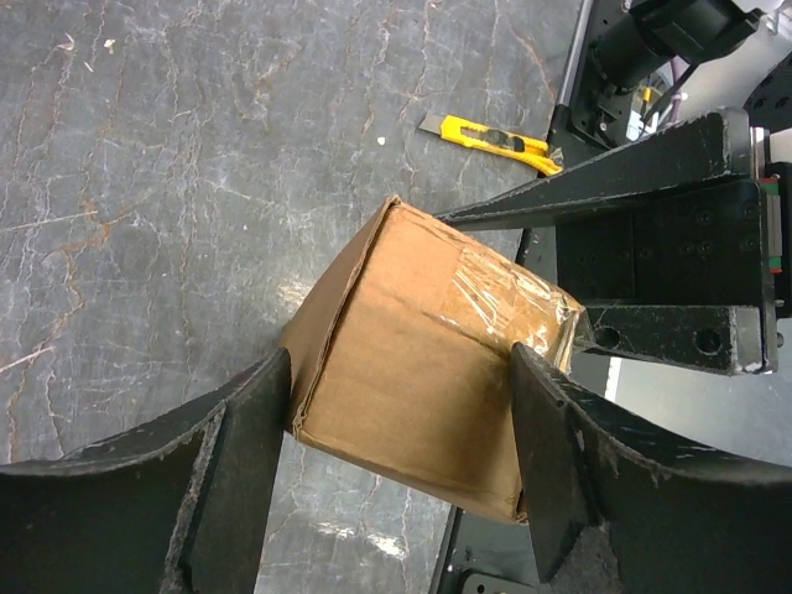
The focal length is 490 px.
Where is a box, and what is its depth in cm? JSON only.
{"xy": [402, 334], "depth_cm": 13.3}
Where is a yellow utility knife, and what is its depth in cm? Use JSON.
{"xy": [472, 135], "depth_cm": 43.3}
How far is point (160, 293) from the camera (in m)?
0.318
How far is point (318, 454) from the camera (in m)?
0.338
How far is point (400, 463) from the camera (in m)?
0.127
